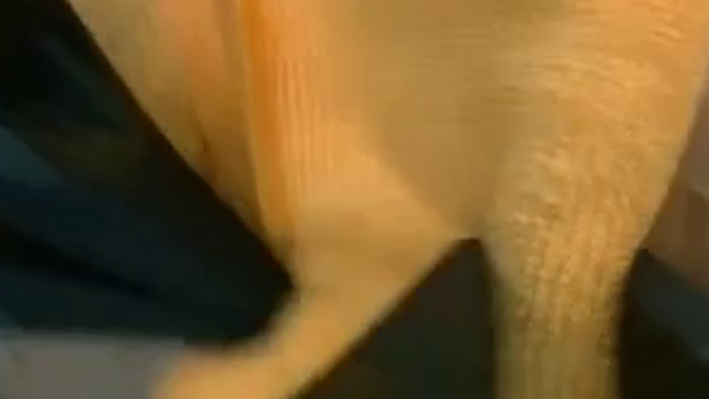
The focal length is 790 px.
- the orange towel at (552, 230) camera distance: 10cm
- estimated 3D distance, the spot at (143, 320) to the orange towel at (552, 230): 7cm
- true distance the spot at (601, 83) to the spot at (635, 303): 3cm
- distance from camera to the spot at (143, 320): 13cm
